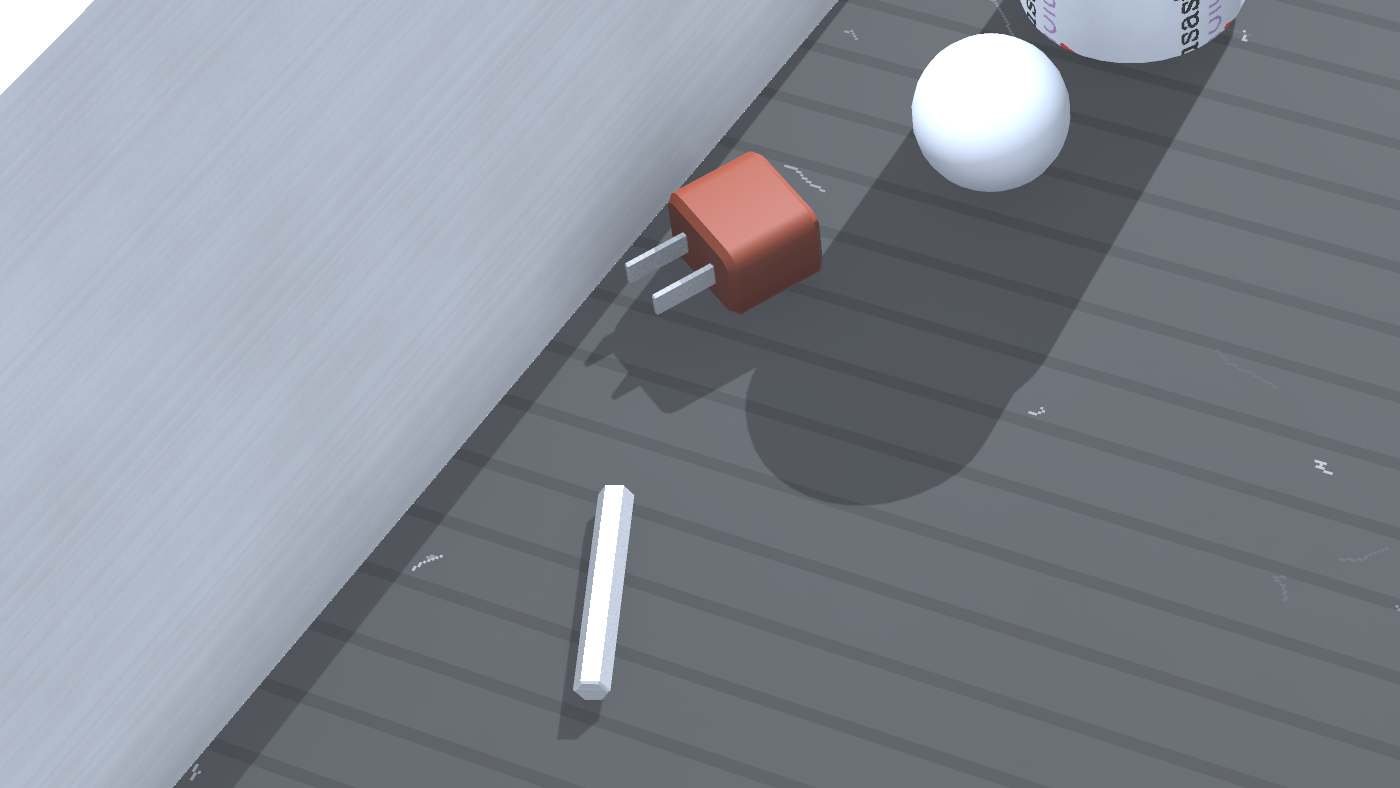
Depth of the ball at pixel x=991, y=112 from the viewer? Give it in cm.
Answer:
97.5 cm
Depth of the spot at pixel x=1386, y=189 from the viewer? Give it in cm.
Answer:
99.3 cm
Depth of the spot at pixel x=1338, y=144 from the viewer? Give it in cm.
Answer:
100.4 cm
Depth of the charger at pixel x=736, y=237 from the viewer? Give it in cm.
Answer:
97.1 cm
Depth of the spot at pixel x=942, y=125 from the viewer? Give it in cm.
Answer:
98.0 cm
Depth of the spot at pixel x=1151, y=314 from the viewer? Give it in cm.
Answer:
97.5 cm
